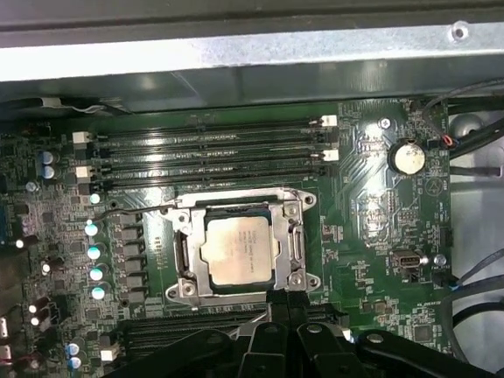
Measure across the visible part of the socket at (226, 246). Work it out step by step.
True span ≈ 8.4 cm
Edges: (174, 250), (304, 242)
Apparent span = √((304 - 174)² + (250 - 242)²) = 130 px
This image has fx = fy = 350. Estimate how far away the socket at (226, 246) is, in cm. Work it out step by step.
Distance = focal length · true span / apparent span = 350 · 8.4 / 130 = 22.6 cm
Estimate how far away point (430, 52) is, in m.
0.077
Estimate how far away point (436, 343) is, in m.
0.244
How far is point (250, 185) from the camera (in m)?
0.227
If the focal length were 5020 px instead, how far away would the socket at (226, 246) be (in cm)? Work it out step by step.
Distance = focal length · true span / apparent span = 5020 · 8.4 / 130 = 324.4 cm
